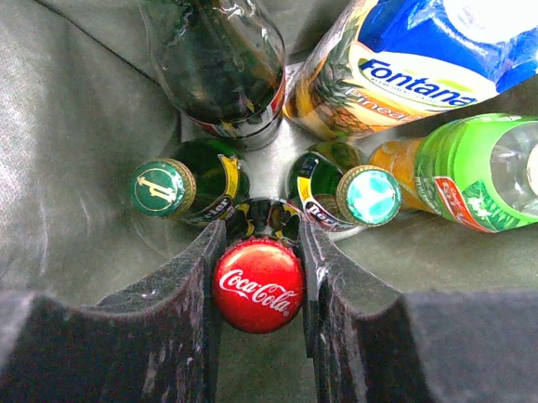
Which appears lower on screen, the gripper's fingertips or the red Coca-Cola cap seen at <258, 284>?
the red Coca-Cola cap seen at <258, 284>
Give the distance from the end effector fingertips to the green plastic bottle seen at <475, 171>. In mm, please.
102 mm
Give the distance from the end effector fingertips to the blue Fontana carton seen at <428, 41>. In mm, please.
93 mm
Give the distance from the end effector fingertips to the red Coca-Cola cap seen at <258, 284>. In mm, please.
48 mm
